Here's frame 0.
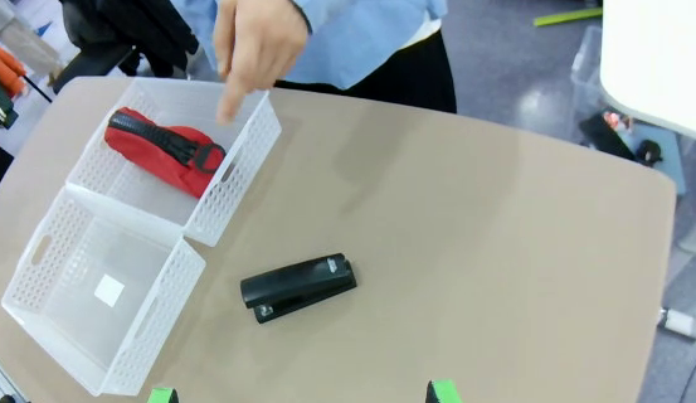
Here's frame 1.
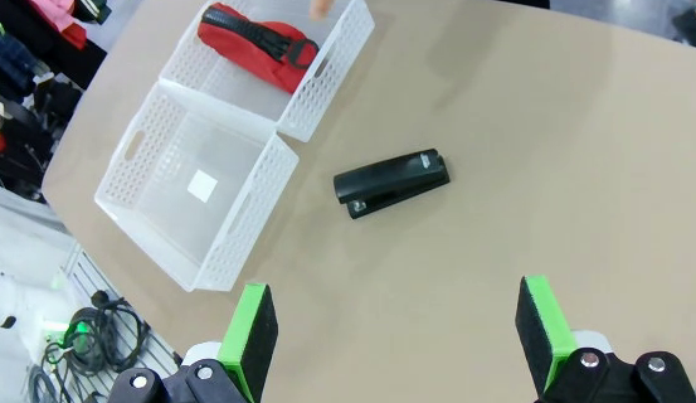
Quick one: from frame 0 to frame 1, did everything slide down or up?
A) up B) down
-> A)
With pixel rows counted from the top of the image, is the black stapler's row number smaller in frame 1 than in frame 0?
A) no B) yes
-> B)
